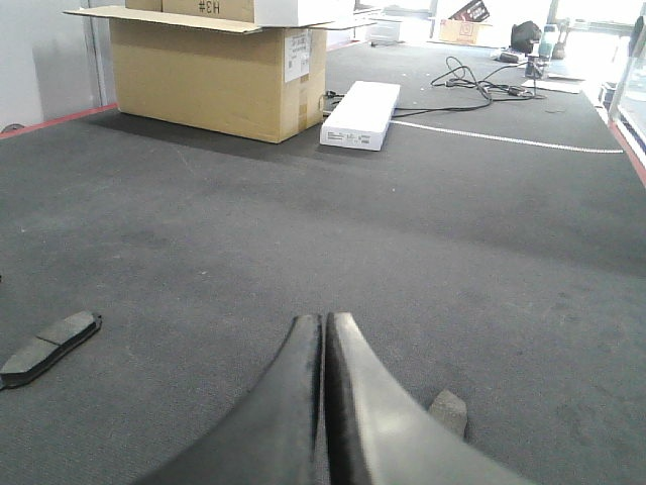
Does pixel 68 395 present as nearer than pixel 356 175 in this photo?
Yes

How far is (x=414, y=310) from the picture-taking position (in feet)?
1.90

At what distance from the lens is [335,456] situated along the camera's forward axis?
3.81 inches

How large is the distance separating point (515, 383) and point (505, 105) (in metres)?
1.33

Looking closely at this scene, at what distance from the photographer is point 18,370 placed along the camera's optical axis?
44.4cm

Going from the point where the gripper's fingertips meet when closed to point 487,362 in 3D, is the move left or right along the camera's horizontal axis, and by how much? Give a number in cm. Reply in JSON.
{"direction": "right", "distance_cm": 16.7}

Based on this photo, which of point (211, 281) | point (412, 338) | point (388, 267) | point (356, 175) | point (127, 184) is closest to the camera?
point (412, 338)

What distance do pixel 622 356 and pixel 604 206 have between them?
45.3cm

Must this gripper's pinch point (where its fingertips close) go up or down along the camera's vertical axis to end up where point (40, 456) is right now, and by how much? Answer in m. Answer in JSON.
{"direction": "down", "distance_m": 0.145}

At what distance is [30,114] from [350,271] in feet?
3.03

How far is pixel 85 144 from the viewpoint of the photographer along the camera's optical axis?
103.2 cm

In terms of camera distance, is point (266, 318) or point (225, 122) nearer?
point (266, 318)

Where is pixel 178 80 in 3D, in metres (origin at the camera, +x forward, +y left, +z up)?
(1.145, 0.327, 0.336)

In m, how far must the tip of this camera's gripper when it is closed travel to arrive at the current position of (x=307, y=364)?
0.03

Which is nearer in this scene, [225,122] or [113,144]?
[113,144]

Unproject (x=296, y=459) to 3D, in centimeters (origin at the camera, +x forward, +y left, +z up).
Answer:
(6.4, 0.3, -3.0)

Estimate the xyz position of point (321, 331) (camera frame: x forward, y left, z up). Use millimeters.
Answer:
(105, 0, -22)

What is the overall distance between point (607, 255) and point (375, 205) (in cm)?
35.3

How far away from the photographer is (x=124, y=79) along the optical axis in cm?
120.4

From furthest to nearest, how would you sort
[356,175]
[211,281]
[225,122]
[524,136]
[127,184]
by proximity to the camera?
[524,136] → [225,122] → [356,175] → [127,184] → [211,281]

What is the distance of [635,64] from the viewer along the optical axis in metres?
1.52

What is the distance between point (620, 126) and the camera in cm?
144.0

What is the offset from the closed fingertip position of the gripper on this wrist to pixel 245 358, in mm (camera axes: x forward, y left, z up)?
(371, 74, -99)

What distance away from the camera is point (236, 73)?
107.8 centimetres

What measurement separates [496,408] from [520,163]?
0.77m

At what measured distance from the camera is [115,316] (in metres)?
0.54

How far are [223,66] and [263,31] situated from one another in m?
0.13
